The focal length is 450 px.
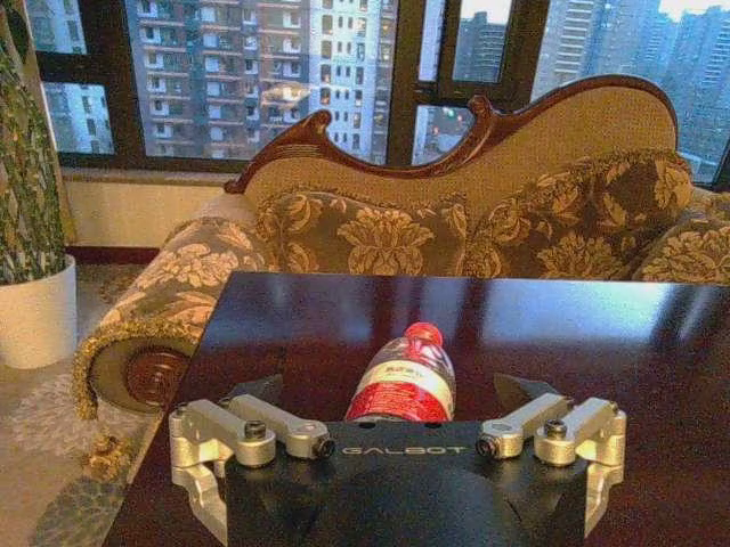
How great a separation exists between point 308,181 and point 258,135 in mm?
716

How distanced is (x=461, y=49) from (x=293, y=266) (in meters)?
1.261

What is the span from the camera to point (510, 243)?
1325 millimetres

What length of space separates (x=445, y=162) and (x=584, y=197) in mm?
443

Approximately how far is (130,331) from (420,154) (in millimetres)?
1619

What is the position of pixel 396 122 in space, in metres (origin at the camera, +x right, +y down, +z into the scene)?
(0.137, -0.700, 2.024)

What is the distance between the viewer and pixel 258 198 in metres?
1.409

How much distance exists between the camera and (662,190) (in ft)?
4.333

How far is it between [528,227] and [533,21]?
109.2cm

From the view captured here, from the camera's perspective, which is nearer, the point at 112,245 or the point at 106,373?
the point at 106,373

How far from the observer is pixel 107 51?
5.786 feet

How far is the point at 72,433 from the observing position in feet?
3.701

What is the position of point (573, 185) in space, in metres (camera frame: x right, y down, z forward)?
(0.619, -0.277, 1.340)

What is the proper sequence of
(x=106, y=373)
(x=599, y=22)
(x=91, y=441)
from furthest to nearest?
(x=599, y=22) > (x=91, y=441) > (x=106, y=373)

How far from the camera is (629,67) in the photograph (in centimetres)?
198.1

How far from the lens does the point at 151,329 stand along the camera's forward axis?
0.780m

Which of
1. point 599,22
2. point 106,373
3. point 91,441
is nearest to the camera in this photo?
point 106,373

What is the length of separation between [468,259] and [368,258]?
0.304 metres

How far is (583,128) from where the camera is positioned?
4.740ft

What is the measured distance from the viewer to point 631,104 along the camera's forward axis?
1.437 meters

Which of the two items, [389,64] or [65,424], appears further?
[389,64]

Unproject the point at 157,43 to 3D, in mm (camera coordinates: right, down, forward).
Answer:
(-828, -933, 1782)

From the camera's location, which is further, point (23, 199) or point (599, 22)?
point (599, 22)
